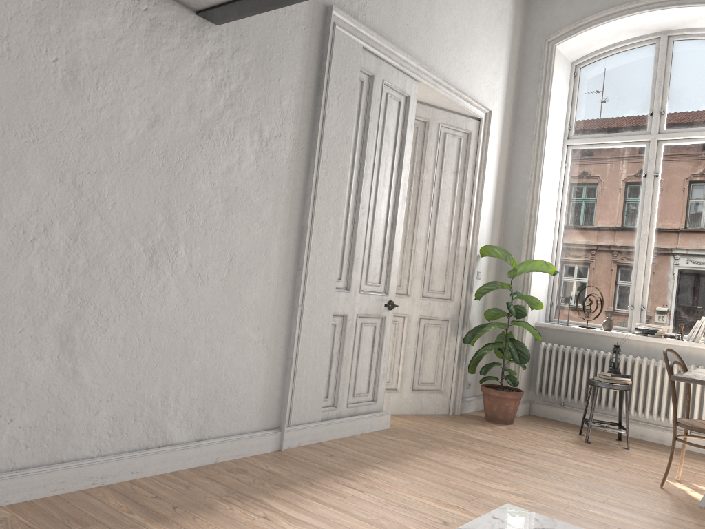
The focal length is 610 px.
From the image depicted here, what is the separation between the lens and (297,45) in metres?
3.85

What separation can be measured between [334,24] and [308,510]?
3.03m

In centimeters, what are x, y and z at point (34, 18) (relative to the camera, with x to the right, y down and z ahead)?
(-137, -108, 262)

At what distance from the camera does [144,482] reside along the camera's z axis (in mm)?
3098

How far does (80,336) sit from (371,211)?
2.39 meters

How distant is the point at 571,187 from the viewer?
6454mm

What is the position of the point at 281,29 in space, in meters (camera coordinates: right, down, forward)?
(-0.44, -1.47, 3.73)

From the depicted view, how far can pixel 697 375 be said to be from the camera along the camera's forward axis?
3.98 meters

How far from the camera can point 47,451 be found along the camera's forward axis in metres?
2.80

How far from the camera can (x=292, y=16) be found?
3803 mm

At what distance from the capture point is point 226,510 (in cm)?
286

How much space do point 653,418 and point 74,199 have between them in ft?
16.4

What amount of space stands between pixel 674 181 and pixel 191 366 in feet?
16.0

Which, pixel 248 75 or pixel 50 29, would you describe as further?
pixel 248 75

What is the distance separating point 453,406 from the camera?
577cm

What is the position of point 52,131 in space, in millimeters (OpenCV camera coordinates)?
(-1332, -615, 2713)

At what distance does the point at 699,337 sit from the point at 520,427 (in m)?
1.77

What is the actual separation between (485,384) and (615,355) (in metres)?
1.19

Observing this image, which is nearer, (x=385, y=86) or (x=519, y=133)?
(x=385, y=86)

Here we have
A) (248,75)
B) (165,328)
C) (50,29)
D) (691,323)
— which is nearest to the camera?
(50,29)

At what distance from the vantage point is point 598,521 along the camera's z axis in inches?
129

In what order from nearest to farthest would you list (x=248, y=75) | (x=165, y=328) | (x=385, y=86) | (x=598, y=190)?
(x=165, y=328)
(x=248, y=75)
(x=385, y=86)
(x=598, y=190)

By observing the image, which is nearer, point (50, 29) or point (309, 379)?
point (50, 29)
